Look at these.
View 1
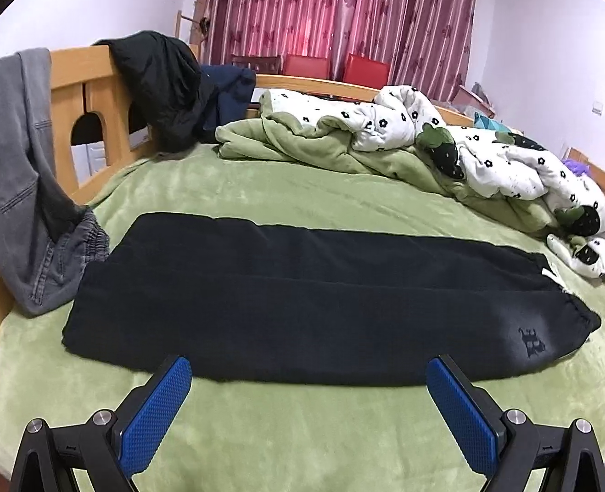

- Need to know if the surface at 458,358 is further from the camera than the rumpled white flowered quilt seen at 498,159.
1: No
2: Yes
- 1
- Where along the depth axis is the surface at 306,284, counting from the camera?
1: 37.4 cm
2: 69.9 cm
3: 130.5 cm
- 1
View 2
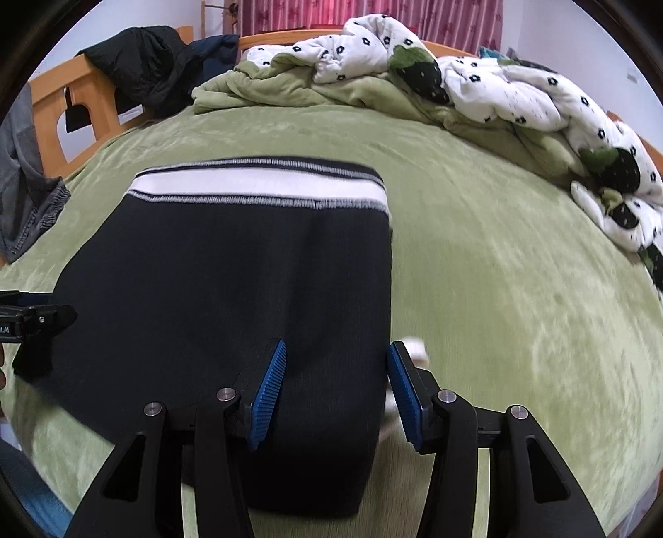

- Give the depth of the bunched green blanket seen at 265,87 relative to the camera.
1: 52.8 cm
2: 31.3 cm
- 1
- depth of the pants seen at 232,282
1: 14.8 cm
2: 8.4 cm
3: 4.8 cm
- 1
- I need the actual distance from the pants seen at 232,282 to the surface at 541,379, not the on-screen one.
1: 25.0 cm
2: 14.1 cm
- 1
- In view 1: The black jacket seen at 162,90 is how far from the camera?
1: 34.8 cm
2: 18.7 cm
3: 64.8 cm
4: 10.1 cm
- 3
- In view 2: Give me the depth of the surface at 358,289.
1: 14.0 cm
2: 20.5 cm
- 1
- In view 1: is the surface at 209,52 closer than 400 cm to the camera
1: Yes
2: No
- 1
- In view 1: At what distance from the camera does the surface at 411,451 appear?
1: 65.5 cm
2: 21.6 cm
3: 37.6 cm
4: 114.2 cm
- 2
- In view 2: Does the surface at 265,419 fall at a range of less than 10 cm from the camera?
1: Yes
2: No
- 1
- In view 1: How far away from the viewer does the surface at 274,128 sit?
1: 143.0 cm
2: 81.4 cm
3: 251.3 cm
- 2
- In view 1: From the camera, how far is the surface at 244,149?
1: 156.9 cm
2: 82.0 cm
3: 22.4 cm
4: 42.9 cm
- 2
